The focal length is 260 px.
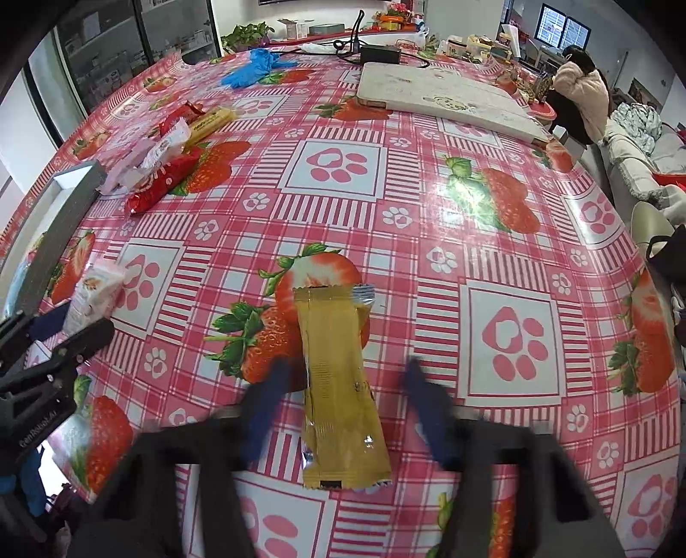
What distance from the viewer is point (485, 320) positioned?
0.13 meters

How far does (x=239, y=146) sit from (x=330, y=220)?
0.444 feet

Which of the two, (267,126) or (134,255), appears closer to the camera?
(134,255)

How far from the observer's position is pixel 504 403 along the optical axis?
113 mm

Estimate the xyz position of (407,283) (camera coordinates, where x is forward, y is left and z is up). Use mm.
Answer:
(144, -34, 5)

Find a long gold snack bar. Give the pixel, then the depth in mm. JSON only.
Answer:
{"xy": [338, 378], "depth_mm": 107}

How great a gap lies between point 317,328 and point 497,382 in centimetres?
9.8

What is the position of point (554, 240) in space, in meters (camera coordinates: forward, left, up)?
(0.159, -0.165, 0.042)

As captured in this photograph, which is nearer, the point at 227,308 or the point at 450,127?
the point at 227,308

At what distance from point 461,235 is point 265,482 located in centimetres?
18.1

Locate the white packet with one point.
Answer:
(97, 292)

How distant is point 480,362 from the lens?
12.3 centimetres

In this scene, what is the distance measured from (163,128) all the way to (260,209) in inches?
8.40

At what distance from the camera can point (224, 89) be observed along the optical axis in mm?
289

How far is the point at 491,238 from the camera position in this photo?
15.8 cm

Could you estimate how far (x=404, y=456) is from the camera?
105mm

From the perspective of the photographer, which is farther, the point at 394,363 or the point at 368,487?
the point at 394,363

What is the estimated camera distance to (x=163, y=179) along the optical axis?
17.0 centimetres

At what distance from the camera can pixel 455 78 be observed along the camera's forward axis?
0.947 ft
